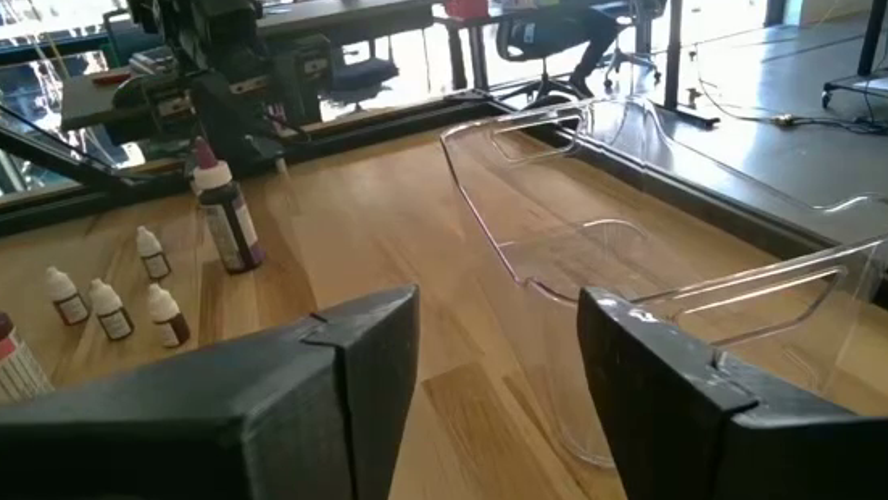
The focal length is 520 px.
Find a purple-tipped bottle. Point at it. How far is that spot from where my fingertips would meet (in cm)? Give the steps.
Where the fingertips would meet: at (507, 306), depth ≈ 10.9 cm
Purple-tipped bottle: at (229, 223), depth ≈ 43.7 cm
Ahead = object depth − fingertip depth = 43.7 − 10.9 = 32.8 cm
Right of the fingertips ≈ -20.2 cm
Down from the fingertips ≈ -1.4 cm
Straight-line distance = √(ahead² + right² + down²) = √(32.8² + (-20.2)² + (-1.4)²) = 38.5 cm
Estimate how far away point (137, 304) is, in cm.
43.5
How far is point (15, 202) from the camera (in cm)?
64.1
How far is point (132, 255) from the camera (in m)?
0.517
